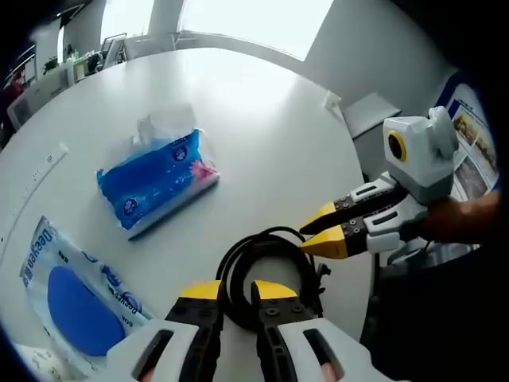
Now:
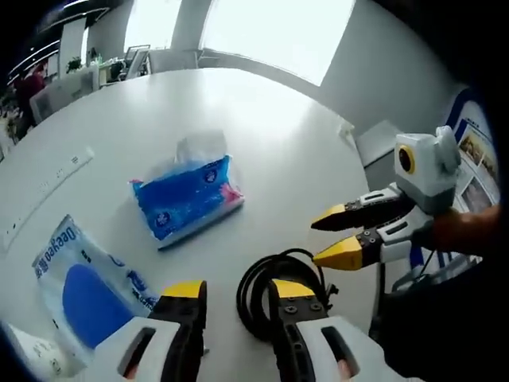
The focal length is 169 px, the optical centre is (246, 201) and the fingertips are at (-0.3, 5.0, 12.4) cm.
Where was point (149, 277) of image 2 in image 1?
[122, 270]
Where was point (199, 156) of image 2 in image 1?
[165, 133]
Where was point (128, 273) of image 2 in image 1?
[102, 268]
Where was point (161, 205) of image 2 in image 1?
[127, 192]
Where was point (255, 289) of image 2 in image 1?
[236, 273]
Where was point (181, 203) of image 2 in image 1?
[149, 186]
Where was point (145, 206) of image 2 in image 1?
[109, 195]
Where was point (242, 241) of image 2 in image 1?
[218, 221]
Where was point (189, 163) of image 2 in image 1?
[154, 142]
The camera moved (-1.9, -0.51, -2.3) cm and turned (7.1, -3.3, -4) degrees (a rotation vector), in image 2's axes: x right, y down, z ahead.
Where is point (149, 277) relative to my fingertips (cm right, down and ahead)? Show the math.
Same point in image 1: (122, 270)
Lens distortion: too large to triangulate
Depth by eye ~ 15.7 cm
Right of the camera ~ -11.1 cm
Down from the camera ~ 8.6 cm
From the fingertips = (right, down, depth) - fingertips = (-11.1, 8.6, 15.7) - (-0.3, 5.0, 12.4) = (-10.8, 3.6, 3.3) cm
Between the fingers? no
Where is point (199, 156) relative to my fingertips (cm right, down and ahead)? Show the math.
Same point in image 1: (165, 133)
Lens distortion: too large to triangulate
Depth by eye ~ 19.6 cm
Right of the camera ~ -5.8 cm
Down from the camera ~ -5.6 cm
From the fingertips = (right, down, depth) - fingertips = (-5.8, -5.6, 19.6) - (-0.3, 5.0, 12.4) = (-5.5, -10.6, 7.2) cm
Between the fingers? no
